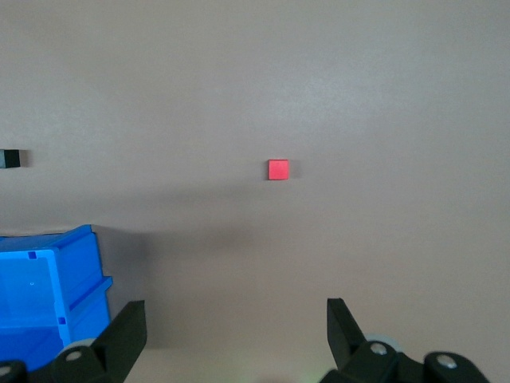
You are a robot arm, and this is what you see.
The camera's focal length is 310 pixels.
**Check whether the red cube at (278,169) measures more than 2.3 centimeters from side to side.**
Yes.

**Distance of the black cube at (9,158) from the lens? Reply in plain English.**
Along the camera's viewing axis, the black cube at (9,158) is 59.1 centimeters out.

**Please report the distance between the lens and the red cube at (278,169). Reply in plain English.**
In camera coordinates, the red cube at (278,169) has a depth of 56.5 centimeters.

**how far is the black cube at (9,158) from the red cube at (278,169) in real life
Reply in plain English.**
The segment joining the red cube at (278,169) and the black cube at (9,158) has a length of 51.9 centimeters.

